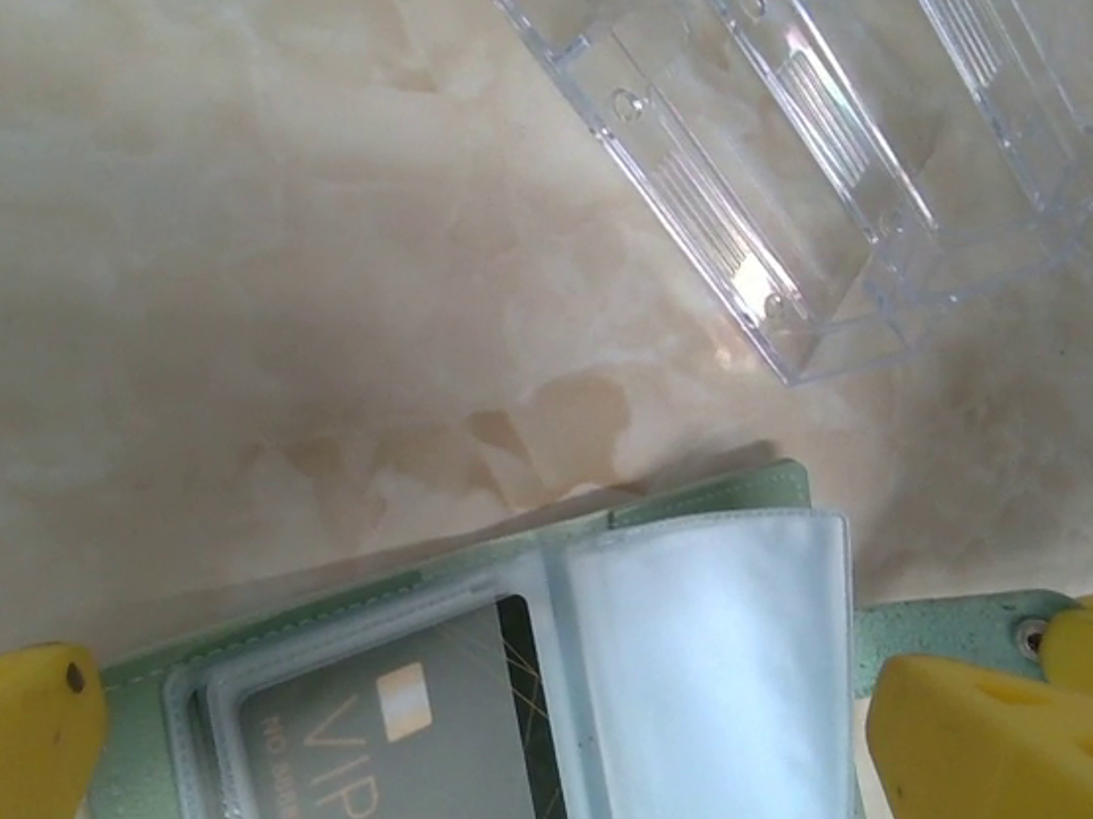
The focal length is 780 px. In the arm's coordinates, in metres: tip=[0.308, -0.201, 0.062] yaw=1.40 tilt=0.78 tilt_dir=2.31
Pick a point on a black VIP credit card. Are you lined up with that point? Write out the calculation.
Black VIP credit card: pixel (402, 758)
Where the gripper would land if lowered straight down: (362, 641)
Offset right in the picture ≈ 0.008 m
Offset up in the picture ≈ -0.020 m
Picture right, in the arm's axes = (cos(yaw), sin(yaw)) = (cos(1.40), sin(1.40)) = (0.170, 0.985)
Picture up, in the arm's axes = (-sin(yaw), cos(yaw)) = (-0.985, 0.170)
Move = offset right × picture right + offset up × picture up = 0.008 × (0.170, 0.985) + (-0.020) × (-0.985, 0.170) = (0.021, 0.004) m
Target = tip + move = (0.308, -0.201) + (0.021, 0.004) = (0.329, -0.197) m
Distance to move = √(0.021² + 0.004²) = 0.021 m
Lined up (within 0.02 m)? 0.021 ≥ 0.02, so no
